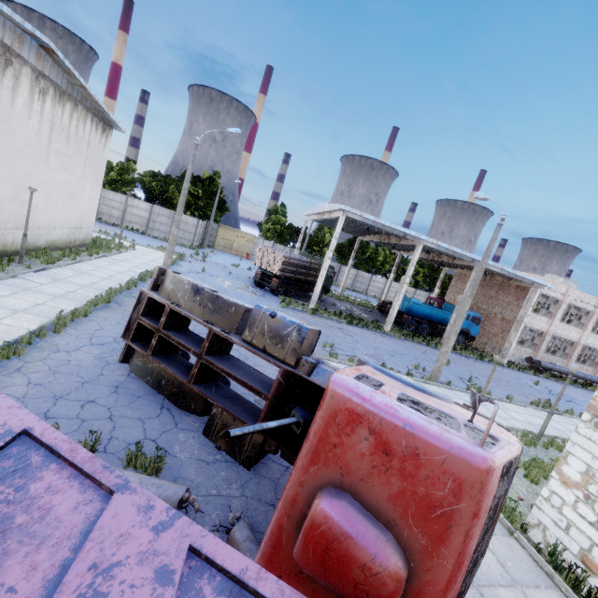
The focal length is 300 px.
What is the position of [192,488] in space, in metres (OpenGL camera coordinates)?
(-1.87, -3.30, -5.22)

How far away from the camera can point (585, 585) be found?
549 cm

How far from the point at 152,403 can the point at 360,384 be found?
568 cm

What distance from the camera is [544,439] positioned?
12836 mm

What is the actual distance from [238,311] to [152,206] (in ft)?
128

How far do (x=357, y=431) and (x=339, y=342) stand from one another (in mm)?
14415

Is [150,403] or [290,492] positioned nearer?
[290,492]

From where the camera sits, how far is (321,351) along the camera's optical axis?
14703 mm

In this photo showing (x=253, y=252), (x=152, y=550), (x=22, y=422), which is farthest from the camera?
(x=253, y=252)

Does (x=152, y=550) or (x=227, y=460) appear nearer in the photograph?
(x=152, y=550)

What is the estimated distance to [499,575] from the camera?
18.1 ft

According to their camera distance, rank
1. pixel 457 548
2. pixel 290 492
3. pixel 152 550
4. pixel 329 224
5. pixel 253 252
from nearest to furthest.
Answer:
pixel 152 550
pixel 457 548
pixel 290 492
pixel 329 224
pixel 253 252

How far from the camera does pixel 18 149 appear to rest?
40.5 feet

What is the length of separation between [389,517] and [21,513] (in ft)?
9.42

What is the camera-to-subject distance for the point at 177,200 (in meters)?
38.6

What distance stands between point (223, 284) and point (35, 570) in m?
22.2

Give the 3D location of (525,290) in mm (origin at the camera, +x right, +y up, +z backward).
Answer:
(22166, 868, -29250)

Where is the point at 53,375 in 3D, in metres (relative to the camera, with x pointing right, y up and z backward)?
(-5.65, -1.75, -6.89)

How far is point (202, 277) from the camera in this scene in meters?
22.5

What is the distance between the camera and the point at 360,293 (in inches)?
2031

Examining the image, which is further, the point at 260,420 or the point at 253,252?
the point at 253,252

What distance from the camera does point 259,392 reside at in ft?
19.5

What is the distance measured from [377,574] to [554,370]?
3594 cm
